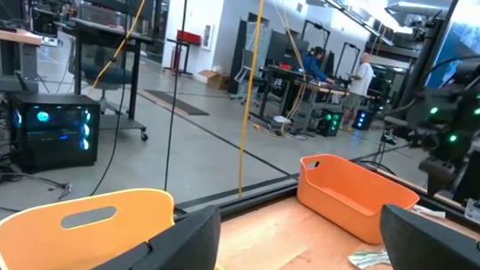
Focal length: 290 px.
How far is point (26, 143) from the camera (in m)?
1.703
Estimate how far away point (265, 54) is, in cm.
394.1
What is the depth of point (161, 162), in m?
2.362
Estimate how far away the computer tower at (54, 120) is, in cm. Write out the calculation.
Actual size ≈ 46.3 cm
Endpoints: (52, 94), (58, 167)
Size in pixels = √((58 − 52)² + (167 − 94)²) = 73 px
Distance from the camera = focal length × actual size ÷ size in pixels = 290 × 46.3 ÷ 73 = 183.9 cm
